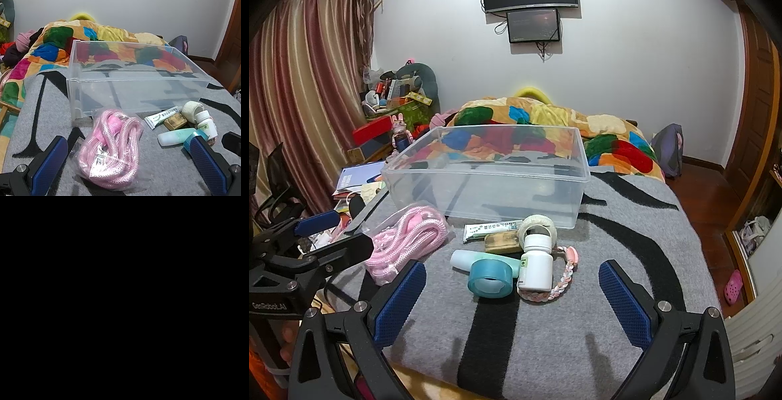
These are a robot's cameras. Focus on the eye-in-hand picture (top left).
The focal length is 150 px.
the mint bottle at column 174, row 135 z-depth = 20 centimeters
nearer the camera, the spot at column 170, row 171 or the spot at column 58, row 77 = the spot at column 170, row 171
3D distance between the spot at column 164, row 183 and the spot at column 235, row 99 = 34 centimeters
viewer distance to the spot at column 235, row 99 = 33 centimeters
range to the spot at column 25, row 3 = 115 centimeters
